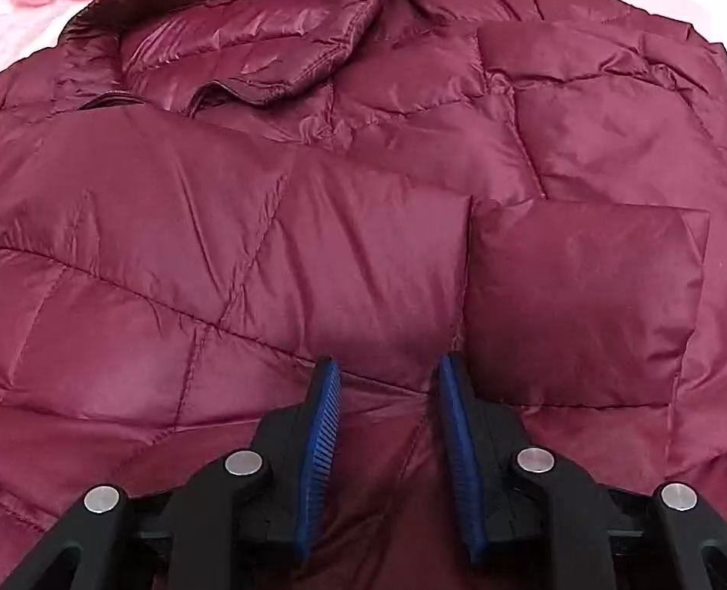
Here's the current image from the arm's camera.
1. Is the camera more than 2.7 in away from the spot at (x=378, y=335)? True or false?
True.
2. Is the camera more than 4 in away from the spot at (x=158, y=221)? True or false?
True.
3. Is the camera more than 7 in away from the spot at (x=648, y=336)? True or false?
False.
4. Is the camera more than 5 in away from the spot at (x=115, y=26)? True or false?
True.
